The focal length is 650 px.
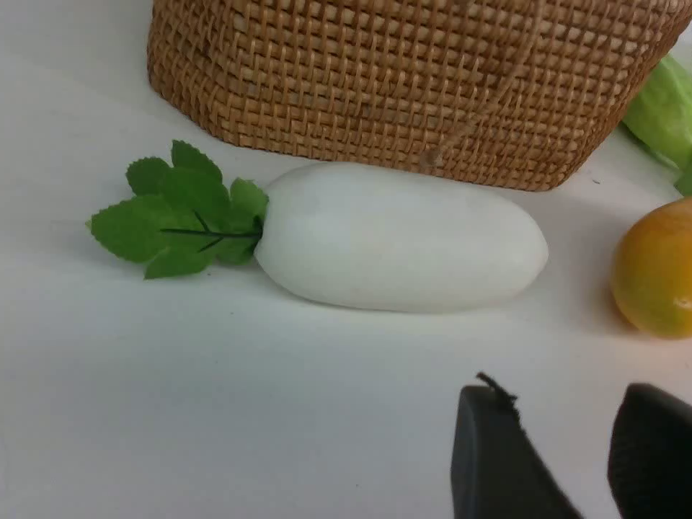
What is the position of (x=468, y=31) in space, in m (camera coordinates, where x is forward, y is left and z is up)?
(0.298, -0.054, 0.102)

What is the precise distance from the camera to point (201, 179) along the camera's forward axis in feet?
0.782

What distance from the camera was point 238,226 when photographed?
248 millimetres

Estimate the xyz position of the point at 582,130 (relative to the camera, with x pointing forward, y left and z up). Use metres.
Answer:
(0.349, -0.123, 0.067)

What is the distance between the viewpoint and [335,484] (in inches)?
8.42

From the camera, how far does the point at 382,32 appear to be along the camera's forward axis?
0.293 meters

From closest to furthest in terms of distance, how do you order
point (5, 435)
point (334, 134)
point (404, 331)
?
point (5, 435)
point (404, 331)
point (334, 134)

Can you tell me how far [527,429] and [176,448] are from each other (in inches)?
5.40

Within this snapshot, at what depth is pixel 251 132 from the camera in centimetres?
32.0

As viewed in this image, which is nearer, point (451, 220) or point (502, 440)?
point (502, 440)

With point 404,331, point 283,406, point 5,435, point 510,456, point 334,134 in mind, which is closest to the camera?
point 510,456

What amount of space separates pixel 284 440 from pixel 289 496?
19 mm

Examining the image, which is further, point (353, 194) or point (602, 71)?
point (602, 71)

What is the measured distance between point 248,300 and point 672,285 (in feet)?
0.568

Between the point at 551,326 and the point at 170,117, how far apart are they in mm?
211

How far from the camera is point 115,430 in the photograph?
0.199 metres

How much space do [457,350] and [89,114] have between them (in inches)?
7.91

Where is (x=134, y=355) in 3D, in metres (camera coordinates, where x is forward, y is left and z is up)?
(0.221, 0.073, -0.033)

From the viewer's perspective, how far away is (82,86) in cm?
31.6

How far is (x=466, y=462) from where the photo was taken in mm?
101

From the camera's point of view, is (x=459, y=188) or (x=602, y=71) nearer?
(x=459, y=188)

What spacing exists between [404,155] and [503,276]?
105mm

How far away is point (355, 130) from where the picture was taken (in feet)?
1.078
